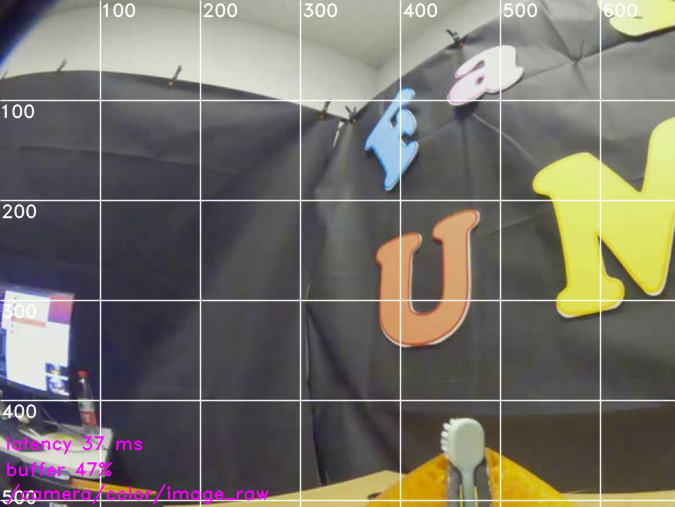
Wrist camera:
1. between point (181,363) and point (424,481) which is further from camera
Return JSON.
{"result": "point (181,363)"}
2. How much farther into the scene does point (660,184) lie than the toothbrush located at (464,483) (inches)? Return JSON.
{"result_in": 10.1}
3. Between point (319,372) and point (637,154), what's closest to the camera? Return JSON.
{"result": "point (637,154)"}
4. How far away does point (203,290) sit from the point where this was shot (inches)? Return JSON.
{"result_in": 42.3}
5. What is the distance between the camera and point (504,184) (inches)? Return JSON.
{"result_in": 26.0}
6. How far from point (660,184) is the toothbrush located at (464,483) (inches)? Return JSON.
{"result_in": 20.7}
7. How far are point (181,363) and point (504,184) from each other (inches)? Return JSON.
{"result_in": 38.9}
